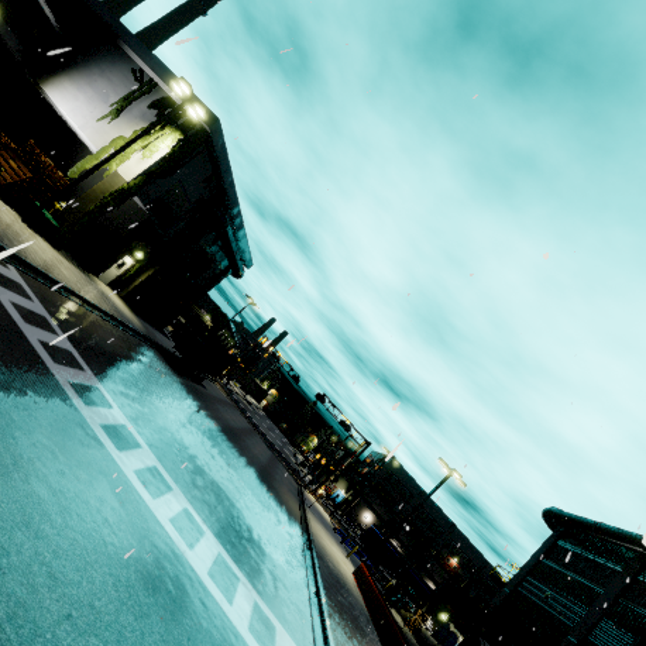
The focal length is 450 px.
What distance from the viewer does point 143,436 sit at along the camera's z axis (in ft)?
43.1

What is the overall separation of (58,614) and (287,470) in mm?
49238

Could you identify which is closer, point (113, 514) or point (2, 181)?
point (113, 514)

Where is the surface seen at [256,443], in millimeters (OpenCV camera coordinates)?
(-6615, 11294, 43332)

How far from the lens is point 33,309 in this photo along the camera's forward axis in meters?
12.4

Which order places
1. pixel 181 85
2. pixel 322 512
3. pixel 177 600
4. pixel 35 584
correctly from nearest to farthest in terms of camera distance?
pixel 35 584
pixel 177 600
pixel 181 85
pixel 322 512

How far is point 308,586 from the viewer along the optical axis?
60.0 ft

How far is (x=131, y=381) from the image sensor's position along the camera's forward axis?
16828mm

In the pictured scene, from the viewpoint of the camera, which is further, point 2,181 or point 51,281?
point 2,181

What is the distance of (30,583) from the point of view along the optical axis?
5.16 meters

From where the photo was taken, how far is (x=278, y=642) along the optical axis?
11125mm

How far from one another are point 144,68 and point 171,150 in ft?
19.3

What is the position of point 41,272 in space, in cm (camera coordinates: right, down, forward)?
(-1039, -186, 1547)

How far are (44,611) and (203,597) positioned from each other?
4671mm

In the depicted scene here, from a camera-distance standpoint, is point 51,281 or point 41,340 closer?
point 41,340

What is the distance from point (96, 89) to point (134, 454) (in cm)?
2180

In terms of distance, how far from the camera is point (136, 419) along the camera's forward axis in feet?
45.0

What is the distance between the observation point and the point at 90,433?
9.80m

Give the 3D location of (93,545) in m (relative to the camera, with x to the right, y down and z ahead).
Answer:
(-3.58, 3.42, 6.89)

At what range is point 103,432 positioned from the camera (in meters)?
10.5

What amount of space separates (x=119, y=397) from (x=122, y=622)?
8633mm

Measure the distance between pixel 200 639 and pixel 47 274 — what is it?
1348cm

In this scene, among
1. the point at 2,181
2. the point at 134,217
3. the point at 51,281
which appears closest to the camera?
the point at 51,281
